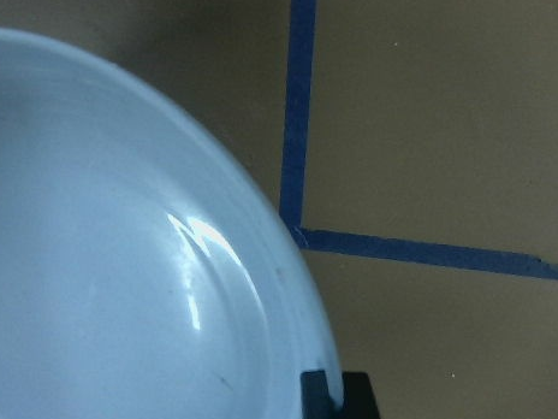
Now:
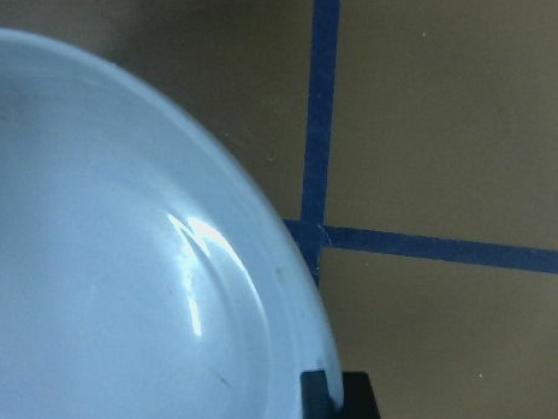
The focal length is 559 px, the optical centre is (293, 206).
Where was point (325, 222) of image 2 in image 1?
[302, 224]
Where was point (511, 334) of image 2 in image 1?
[482, 334]
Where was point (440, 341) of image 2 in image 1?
[414, 341]
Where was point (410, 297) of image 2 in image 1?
[385, 298]
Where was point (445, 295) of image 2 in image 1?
[418, 296]
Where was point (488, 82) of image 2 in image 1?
[458, 91]
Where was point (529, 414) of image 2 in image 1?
[501, 413]
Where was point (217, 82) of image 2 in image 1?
[198, 88]
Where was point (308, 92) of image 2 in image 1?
[285, 98]
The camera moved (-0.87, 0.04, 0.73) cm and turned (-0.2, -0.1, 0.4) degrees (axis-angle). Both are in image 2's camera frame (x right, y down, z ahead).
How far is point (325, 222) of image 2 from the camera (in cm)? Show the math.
Same point in image 1: (302, 224)
Lens distortion: small
With the camera's turn undone = (302, 224) rotated by (0.2, 0.1, -0.4) degrees = (303, 222)
Shift in x = 303 - 325 = -22 px
Pixels from centre = 303 - 293 = 10 px
Depth = (focal length * move right - pixels from centre * move ahead) / shift = (559 * (-0.87) - 10 * 0.73) / (-22) = (-486.33 - 7.3) / (-22) = -493.63 / (-22) = 22.4 cm
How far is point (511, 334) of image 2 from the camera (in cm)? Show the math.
Same point in image 1: (482, 334)
Lens distortion: small
With the camera's turn undone = (482, 334) rotated by (0.2, 0.1, -0.4) degrees = (484, 331)
Shift in x = 484 - 511 = -27 px
Pixels from centre = 484 - 293 = 191 px
Depth = (focal length * move right - pixels from centre * move ahead) / shift = (559 * (-0.87) - 191 * 0.73) / (-27) = (-486.33 - 139.43) / (-27) = -625.76 / (-27) = 23.2 cm
